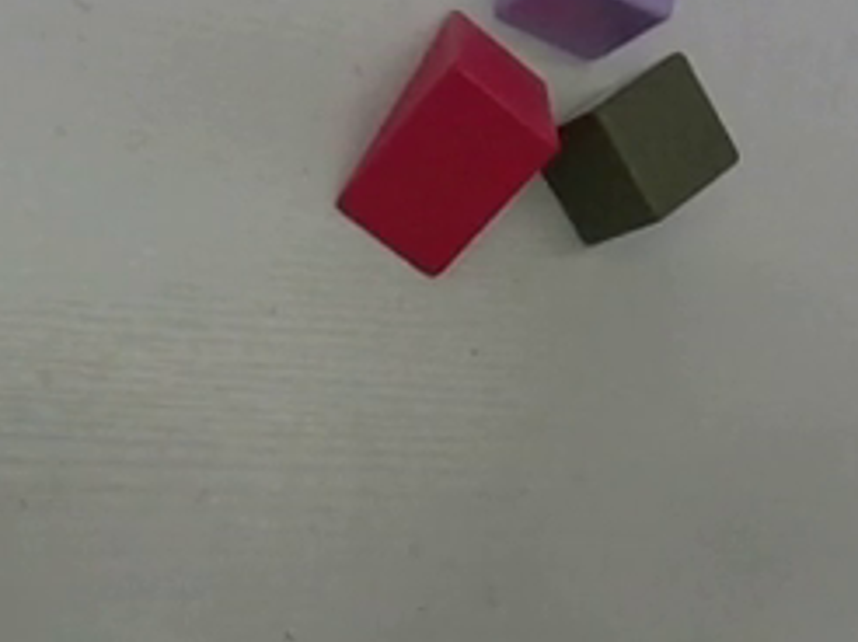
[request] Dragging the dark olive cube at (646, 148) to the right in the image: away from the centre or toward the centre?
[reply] away from the centre
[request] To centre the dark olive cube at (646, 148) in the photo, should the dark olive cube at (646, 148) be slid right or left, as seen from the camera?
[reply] left
